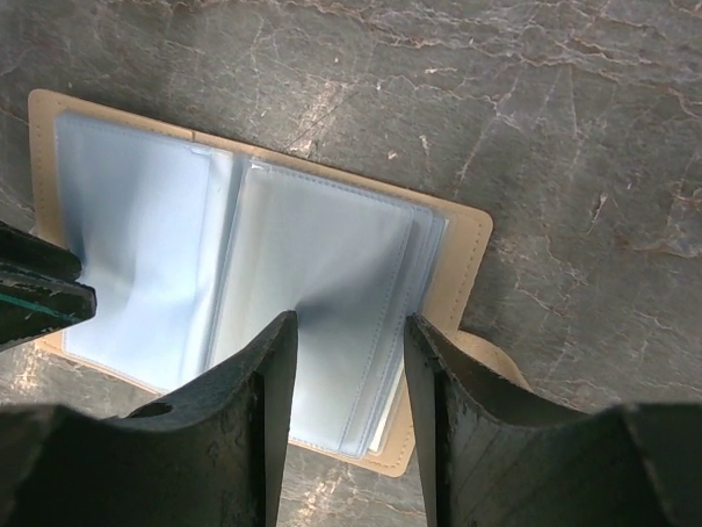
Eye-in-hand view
closer: the surface at (648, 78) or the surface at (143, 167): The surface at (648, 78)
closer: the surface at (689, 43) or the surface at (617, 419): The surface at (617, 419)
camera depth of the surface at (378, 323): 15.3 cm
3D dist the surface at (648, 78) to the surface at (689, 43): 1.2 cm
